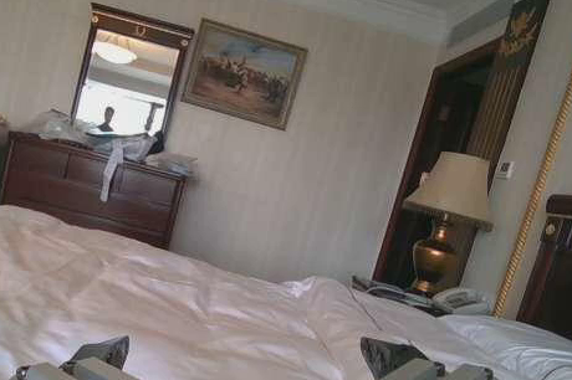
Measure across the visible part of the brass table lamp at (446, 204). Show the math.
Physical size ~ 59.8 cm
Endpoints: (445, 152), (449, 271)
Apparent size = sqrt((449 - 445)**2 + (271 - 152)**2) = 119 px
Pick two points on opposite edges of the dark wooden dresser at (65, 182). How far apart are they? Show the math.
Physical size ~ 114.1 cm
Endpoints: (6, 166), (175, 212)
Apparent size = sqrt((175 - 6)**2 + (212 - 166)**2) = 175 px
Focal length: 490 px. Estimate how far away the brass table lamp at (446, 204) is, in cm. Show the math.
Distance from the camera = focal length * physical size / apparent size = 490 * 59.8 / 119 = 246.2 cm
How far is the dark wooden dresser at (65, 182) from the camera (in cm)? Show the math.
Distance from the camera = focal length * physical size / apparent size = 490 * 114.1 / 175 = 319.5 cm
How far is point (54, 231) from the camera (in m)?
1.591
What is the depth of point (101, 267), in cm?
129.0
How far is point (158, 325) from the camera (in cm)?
94.0
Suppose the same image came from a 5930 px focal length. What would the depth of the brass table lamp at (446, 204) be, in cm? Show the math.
Distance from the camera = focal length * physical size / apparent size = 5930 * 59.8 / 119 = 2979.9 cm
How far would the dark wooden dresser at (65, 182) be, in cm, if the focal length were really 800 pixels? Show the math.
Distance from the camera = focal length * physical size / apparent size = 800 * 114.1 / 175 = 521.6 cm
